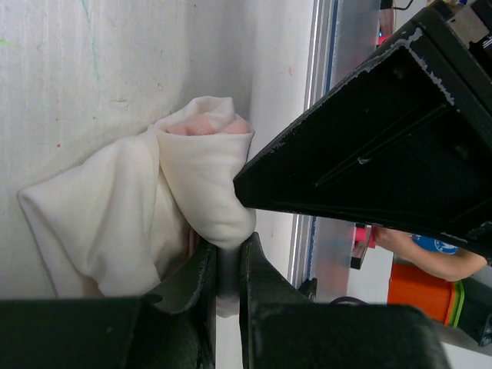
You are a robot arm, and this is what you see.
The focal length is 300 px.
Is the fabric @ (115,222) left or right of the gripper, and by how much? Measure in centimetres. Roughly 3.3 centimetres left for the fabric @ (115,222).
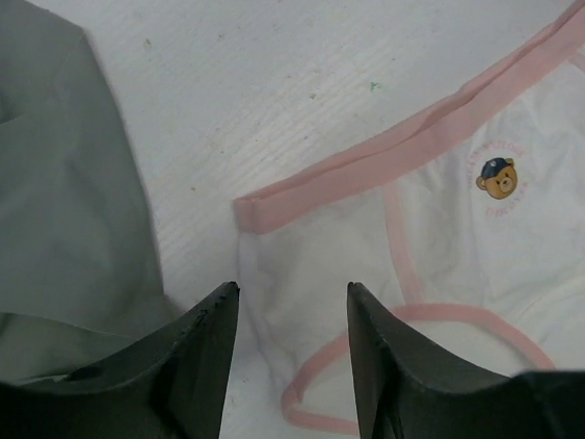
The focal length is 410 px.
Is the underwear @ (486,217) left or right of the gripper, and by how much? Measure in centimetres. Roughly 10.2 centimetres right for the underwear @ (486,217).
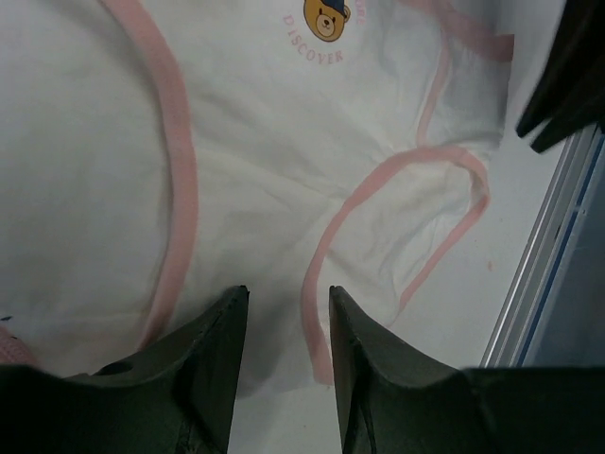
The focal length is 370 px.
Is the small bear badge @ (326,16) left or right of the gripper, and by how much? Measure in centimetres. Roughly 1.6 centimetres right for the small bear badge @ (326,16).
